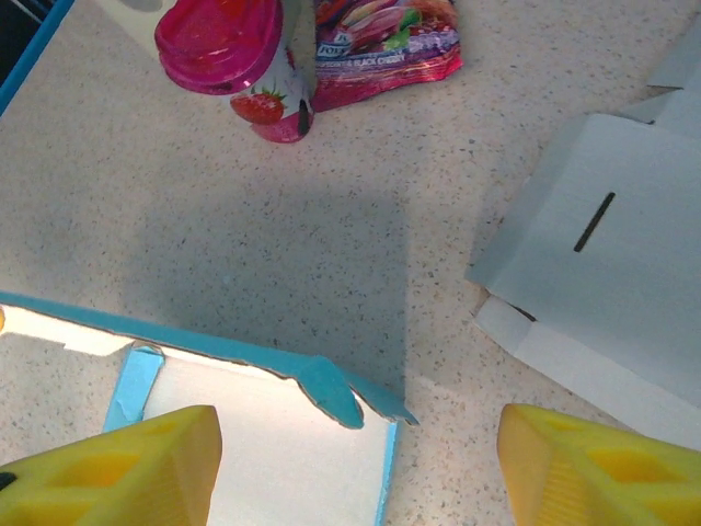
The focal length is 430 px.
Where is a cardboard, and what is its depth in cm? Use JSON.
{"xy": [595, 249], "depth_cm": 23.9}
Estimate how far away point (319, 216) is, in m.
0.341
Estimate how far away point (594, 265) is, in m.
0.237
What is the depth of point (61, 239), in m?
0.437
